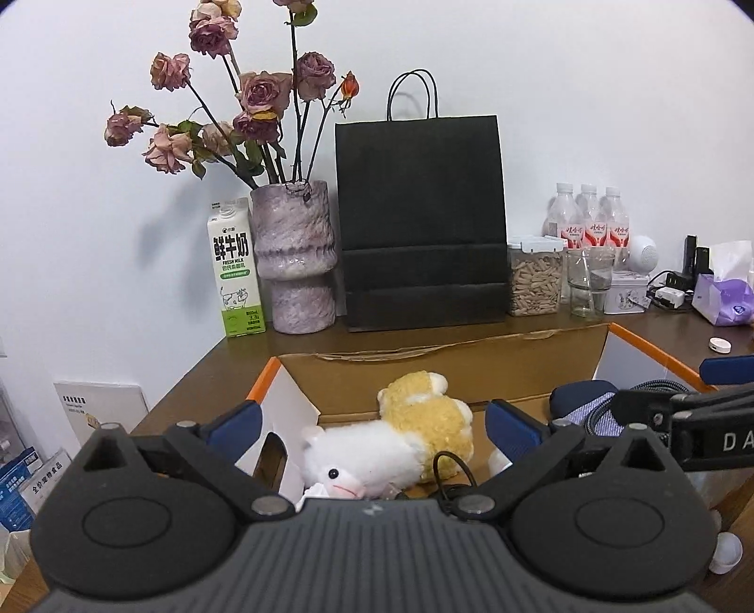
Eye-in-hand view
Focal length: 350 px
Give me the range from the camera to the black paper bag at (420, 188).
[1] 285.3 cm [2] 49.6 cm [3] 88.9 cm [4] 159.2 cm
2
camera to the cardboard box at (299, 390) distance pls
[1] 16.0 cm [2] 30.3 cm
2
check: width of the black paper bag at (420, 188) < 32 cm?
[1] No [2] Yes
2
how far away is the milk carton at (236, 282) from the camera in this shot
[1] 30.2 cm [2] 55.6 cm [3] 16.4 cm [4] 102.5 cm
2
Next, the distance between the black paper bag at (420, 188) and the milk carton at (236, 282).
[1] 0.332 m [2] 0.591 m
1
